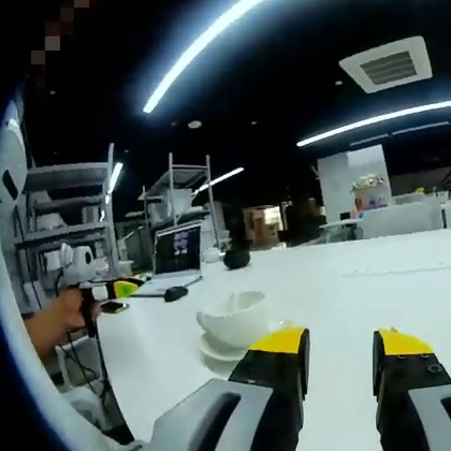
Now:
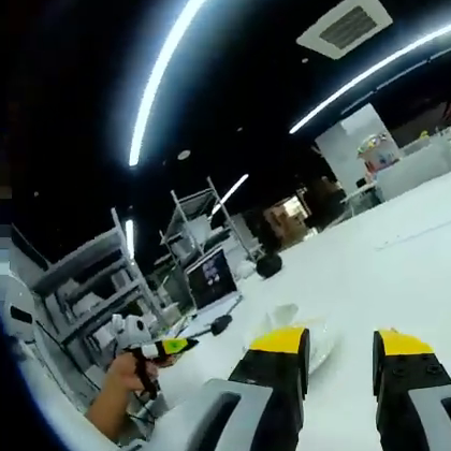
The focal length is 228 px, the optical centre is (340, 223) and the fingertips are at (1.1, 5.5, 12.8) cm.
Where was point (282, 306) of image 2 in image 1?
[249, 292]
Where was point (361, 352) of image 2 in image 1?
[325, 363]
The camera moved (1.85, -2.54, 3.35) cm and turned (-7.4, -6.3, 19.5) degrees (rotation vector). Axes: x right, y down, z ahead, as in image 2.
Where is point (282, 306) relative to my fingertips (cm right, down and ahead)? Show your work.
Match in image 1: (249, 292)
Lens distortion: too large to triangulate
Estimated depth ≈ 31.3 cm
Right of the camera ≈ -8.5 cm
Down from the camera ≈ 12.3 cm
From the fingertips = (right, down, depth) − fingertips = (-8.5, 12.3, 31.3) − (1.1, 5.5, 12.8) = (-9.6, 6.8, 18.5) cm
Between the fingers? no
